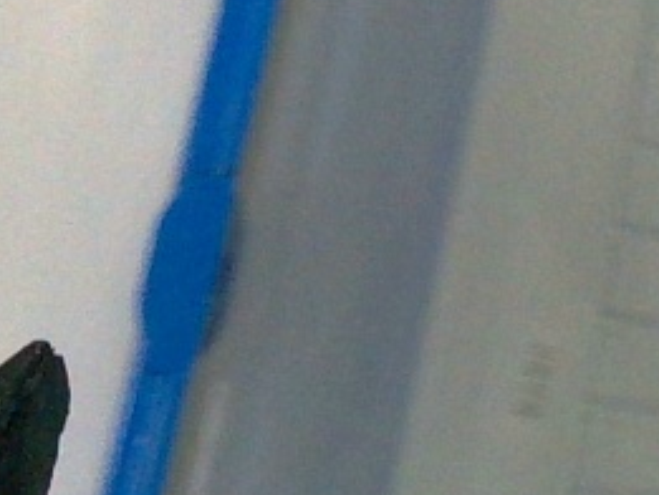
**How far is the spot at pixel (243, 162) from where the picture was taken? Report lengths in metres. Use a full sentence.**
From the viewpoint of this photo, the spot at pixel (243, 162) is 0.384 m away.

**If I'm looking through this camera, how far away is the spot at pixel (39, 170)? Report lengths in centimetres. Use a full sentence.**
The spot at pixel (39, 170) is at a depth of 42.0 cm.

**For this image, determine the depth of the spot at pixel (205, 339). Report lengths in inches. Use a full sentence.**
Measured from the camera, the spot at pixel (205, 339) is 15.1 in away.

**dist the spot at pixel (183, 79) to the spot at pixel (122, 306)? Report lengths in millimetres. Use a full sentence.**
The distance of the spot at pixel (183, 79) from the spot at pixel (122, 306) is about 102 mm.

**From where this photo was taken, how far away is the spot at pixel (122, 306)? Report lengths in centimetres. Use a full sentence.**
The z-distance from the camera to the spot at pixel (122, 306) is 43.6 cm.

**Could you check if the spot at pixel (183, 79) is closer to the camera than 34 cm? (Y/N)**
N

